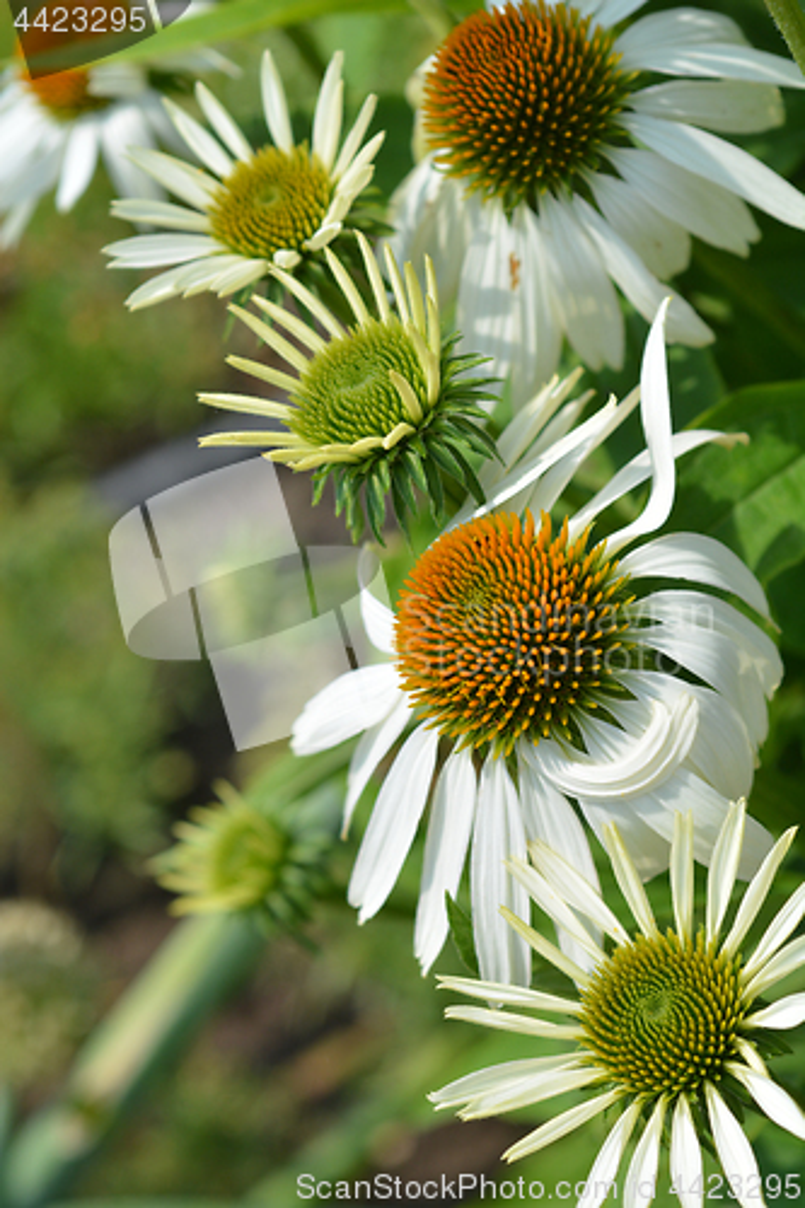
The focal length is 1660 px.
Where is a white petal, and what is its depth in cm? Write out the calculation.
Position in the image: (653, 438)
Endpoints: (644, 535), (665, 303)
Size in pixels = √((665 − 644)² + (535 − 303)²) = 233 px
Real size ≈ 3.4 cm
Distance = focal length × real size / size in pixels = 1660 × 3.4 / 233 = 24.2 cm
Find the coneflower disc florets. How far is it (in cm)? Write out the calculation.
Position in the image: (508, 629)
Endpoints: (431, 716), (588, 535)
Size in pixels = √((588 − 431)² + (716 − 535)²) = 240 px
Real size ≈ 3.7 cm
Distance = focal length × real size / size in pixels = 1660 × 3.7 / 240 = 25.6 cm
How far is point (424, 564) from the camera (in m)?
0.26
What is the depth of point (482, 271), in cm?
28.9
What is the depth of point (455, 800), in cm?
25.8
